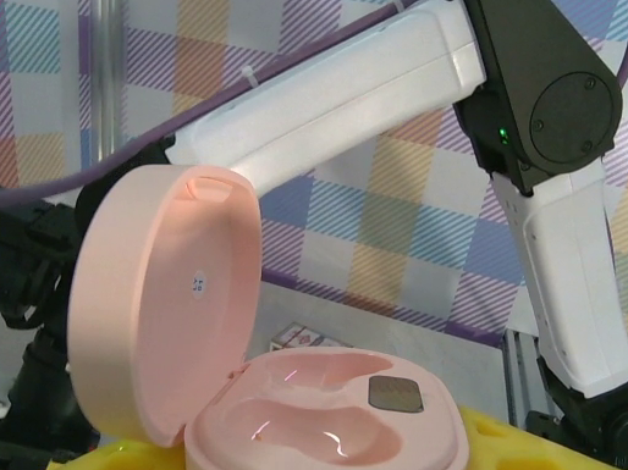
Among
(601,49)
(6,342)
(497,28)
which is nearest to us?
(497,28)

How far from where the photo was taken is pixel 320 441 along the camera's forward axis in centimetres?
6.2

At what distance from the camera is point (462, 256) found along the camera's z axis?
73.9 cm

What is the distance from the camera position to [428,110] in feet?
0.906

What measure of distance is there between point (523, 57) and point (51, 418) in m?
0.338

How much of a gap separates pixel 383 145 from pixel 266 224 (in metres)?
0.239

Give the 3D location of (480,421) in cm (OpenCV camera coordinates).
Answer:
(2.8, 3.1, 7.7)

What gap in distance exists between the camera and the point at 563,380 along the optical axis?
38.1 centimetres

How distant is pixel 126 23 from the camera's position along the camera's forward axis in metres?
0.806

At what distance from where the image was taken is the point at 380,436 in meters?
0.062

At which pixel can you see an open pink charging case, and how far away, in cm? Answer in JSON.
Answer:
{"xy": [321, 440], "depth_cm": 6.2}

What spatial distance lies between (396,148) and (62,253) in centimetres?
54.1

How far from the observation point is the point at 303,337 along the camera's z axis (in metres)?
0.593

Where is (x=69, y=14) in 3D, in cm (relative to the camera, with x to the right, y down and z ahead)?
(-37.2, -33.6, 74.9)

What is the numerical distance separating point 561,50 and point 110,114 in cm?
75.9

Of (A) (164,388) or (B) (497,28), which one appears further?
(B) (497,28)

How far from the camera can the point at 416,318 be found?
0.788 meters

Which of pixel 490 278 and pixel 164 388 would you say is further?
pixel 490 278
